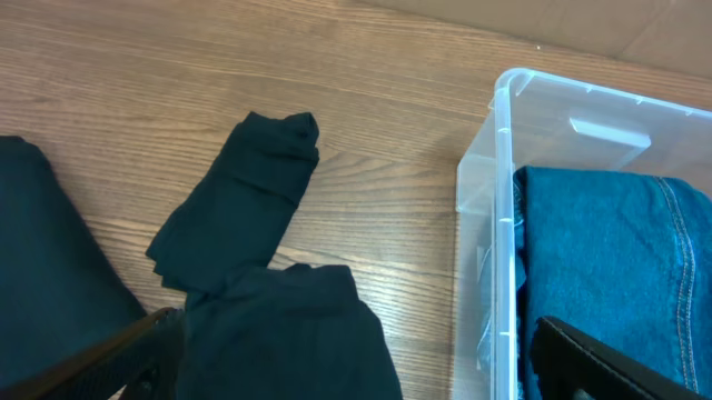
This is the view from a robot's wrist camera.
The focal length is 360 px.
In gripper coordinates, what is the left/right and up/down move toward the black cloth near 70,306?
22.2 centimeters to the left and 12.4 centimeters down

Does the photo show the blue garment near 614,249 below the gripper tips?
no

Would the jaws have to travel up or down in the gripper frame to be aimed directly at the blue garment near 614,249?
down

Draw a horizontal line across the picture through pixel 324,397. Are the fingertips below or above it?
above

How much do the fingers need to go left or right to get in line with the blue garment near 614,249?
24.4 centimeters to the right

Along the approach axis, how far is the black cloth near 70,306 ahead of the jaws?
14.2 centimeters

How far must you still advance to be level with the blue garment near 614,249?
21.4 centimeters

